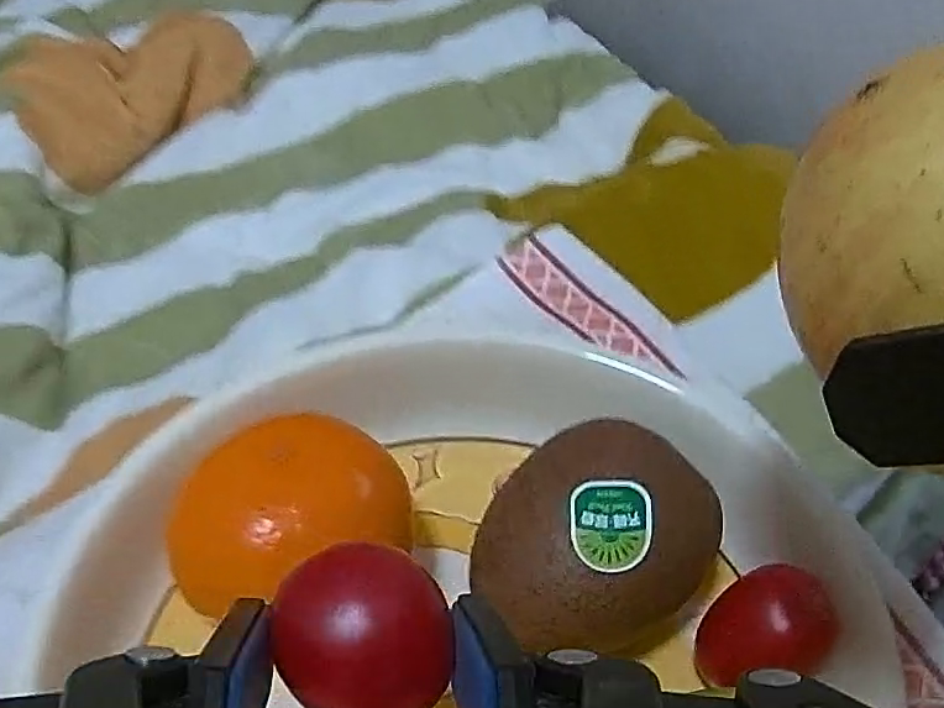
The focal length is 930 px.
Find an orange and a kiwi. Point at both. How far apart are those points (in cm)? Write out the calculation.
Orange: at (287, 508), depth ≈ 20.2 cm
Kiwi: at (594, 539), depth ≈ 19.4 cm
Difference across the image ≈ 6.7 cm
Depth difference = 20.2 − 19.4 = 0.8 cm
Distance = √(difference across the image² + depth difference²) = √(6.7² + 0.8²) = 6.7 cm
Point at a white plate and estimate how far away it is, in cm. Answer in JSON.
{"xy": [113, 539], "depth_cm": 21.9}
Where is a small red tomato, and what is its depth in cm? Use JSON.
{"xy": [361, 639], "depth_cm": 13.7}
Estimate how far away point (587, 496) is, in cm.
19.9
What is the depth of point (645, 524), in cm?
19.4
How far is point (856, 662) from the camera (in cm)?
18.4
